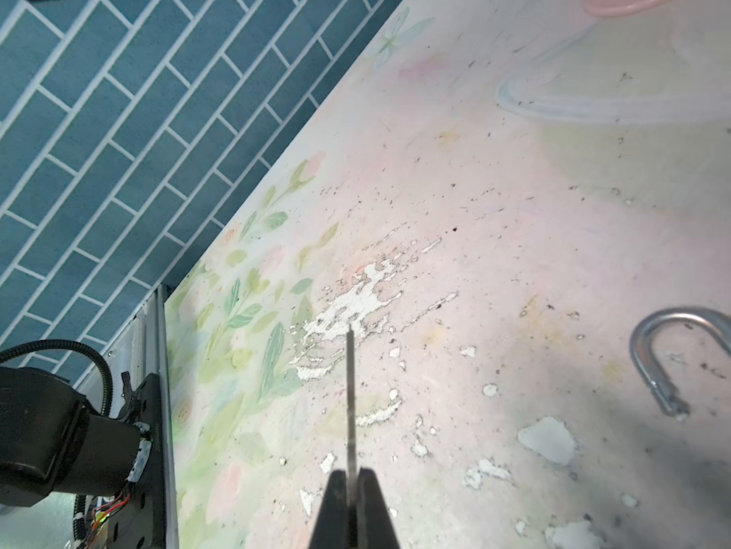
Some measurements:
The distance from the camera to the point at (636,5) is 24 cm.
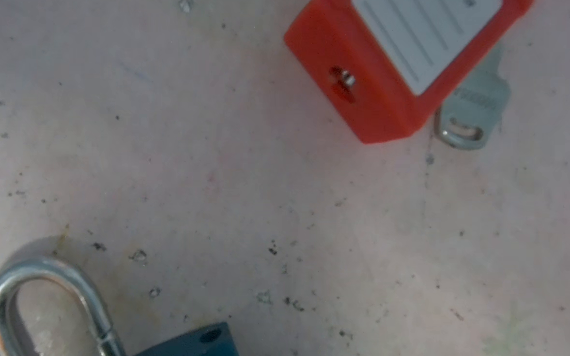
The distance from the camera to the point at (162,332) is 9 cm.
